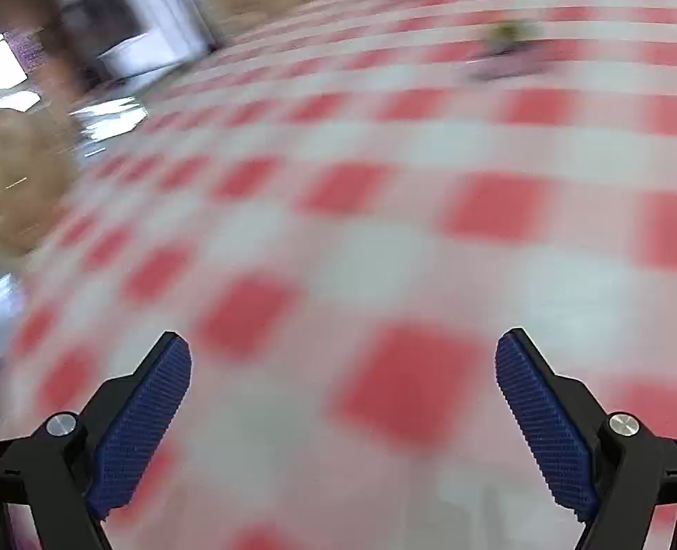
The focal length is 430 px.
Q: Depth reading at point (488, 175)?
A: 10.0 inches.
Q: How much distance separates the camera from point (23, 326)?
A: It's roughly 14.2 inches from the lens.
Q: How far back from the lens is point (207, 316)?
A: Approximately 10.4 inches.
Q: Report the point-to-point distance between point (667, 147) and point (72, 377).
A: About 17.3 inches.
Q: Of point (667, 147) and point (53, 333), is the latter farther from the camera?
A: yes
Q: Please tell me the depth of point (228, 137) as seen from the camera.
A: Somewhere near 18.0 inches.
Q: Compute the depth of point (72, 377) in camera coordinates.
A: Around 10.7 inches.
